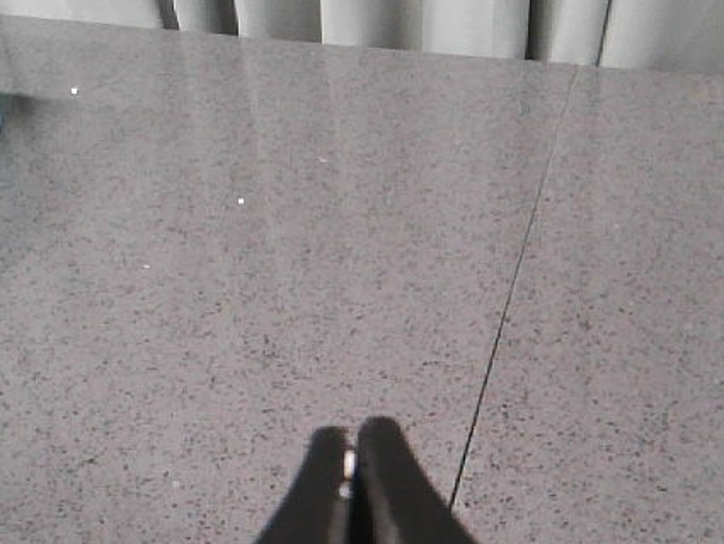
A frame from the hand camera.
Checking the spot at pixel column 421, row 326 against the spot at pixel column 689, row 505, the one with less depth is the spot at pixel column 689, row 505.
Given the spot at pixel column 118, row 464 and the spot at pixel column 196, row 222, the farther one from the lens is the spot at pixel column 196, row 222.
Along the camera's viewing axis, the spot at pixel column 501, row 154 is 59.3cm out.
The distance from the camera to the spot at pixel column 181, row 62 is 74.1cm.
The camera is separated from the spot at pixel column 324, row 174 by 58.3cm.
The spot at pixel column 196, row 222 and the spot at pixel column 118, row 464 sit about 19.5cm from each other.
